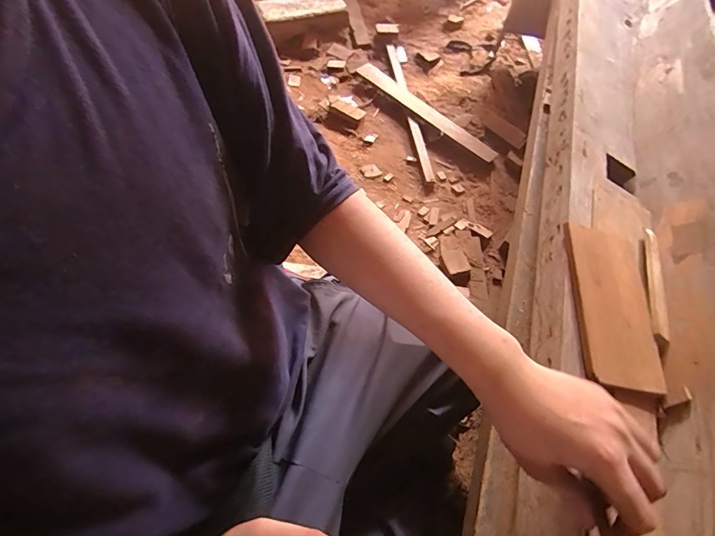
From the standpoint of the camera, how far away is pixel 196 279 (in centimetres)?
28.5

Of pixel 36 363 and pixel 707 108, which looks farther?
pixel 707 108

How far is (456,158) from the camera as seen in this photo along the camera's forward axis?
1.116 meters

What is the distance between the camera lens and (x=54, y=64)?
17.2cm

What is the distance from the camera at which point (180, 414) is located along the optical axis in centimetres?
30.0

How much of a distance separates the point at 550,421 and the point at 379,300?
17.3 cm

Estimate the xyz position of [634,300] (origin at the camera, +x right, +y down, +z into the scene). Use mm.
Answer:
(352, 42, 517)

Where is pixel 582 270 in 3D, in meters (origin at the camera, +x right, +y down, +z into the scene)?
(0.279, 0.004, 0.506)

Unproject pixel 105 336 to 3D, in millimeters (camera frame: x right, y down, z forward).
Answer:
(-140, 38, 217)

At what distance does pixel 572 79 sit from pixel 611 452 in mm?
637

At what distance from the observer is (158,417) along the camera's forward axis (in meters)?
0.278

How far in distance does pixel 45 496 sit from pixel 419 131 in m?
1.133

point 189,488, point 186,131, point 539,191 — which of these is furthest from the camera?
point 539,191

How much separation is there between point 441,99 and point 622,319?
935 millimetres

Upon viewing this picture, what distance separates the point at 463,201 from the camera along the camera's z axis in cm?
102.5

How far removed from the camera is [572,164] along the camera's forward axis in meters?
0.604

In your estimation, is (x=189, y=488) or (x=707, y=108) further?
(x=707, y=108)

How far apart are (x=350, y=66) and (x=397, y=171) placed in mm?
503

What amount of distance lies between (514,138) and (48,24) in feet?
3.598

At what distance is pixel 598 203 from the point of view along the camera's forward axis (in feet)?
1.908

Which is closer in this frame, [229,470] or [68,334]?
[68,334]

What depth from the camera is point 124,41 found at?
7.96 inches

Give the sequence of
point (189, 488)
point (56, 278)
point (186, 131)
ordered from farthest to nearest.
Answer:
point (189, 488)
point (186, 131)
point (56, 278)
